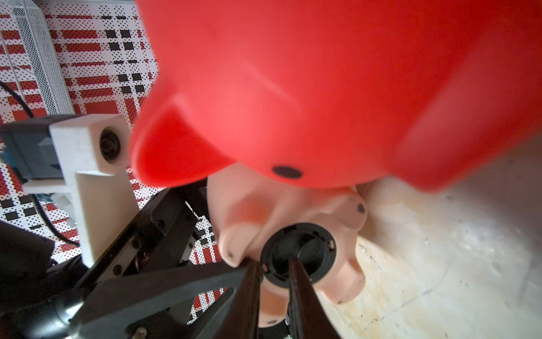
**What's the z-distance of the point at (x=167, y=255) from the camera?
1) 0.039m
2) 0.076m
3) 0.020m
4) 0.149m**
4

**What's the z-distance of the point at (x=118, y=158) from the camera?
1) 0.084m
2) 0.124m**
2

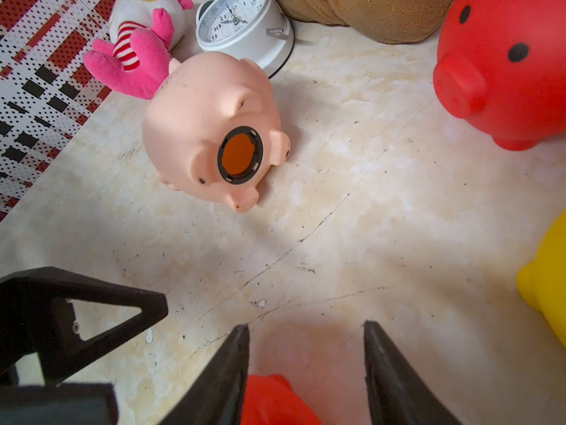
**What's the z-distance of the pale pink piggy bank @ (x=214, y=128) from the camera?
1) 0.169m
2) 0.282m**
1

**What's the z-distance of the point at (x=538, y=243) from the camera?
1) 0.135m
2) 0.233m**
1

